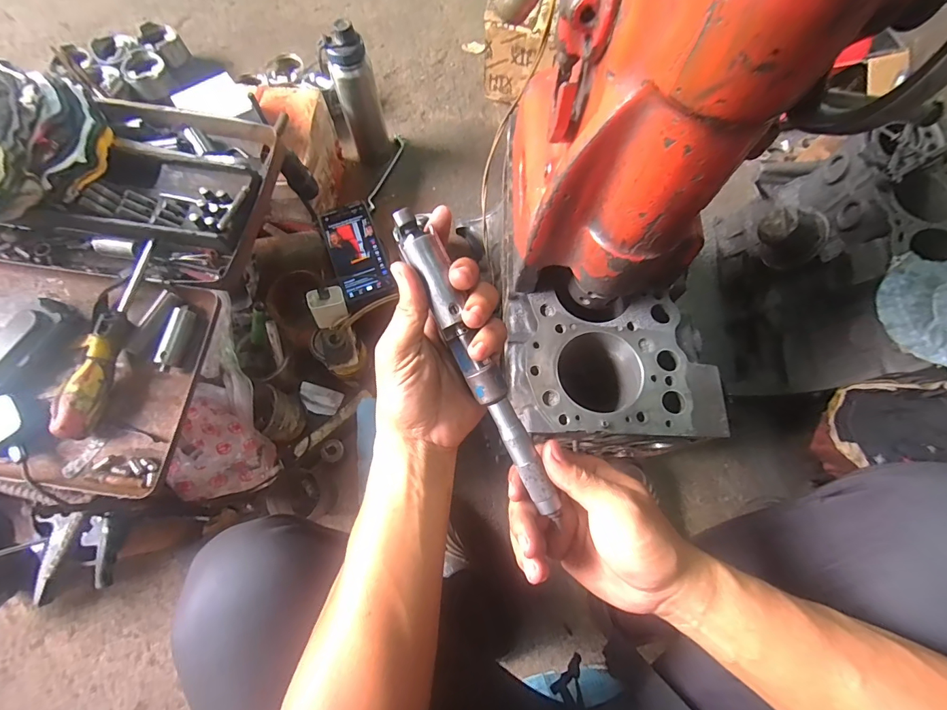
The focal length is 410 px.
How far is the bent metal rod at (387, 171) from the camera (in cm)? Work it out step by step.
Opposite edges: (402, 138), (368, 210)
Physical size: about 17.9 cm
Apparent size = sqrt((402 - 368)^2 + (210 - 138)^2) = 80 px
Depth = focal length * physical size / apparent size = 410 * 17.9 / 80 = 91.7 cm
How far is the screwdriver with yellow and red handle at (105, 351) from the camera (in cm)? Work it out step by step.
Opposite edges: (146, 240), (73, 439)
Physical size: about 20.5 cm
Apparent size = sqrt((146 - 73)^2 + (439 - 240)^2) = 212 px
Depth = focal length * physical size / apparent size = 410 * 20.5 / 212 = 39.6 cm
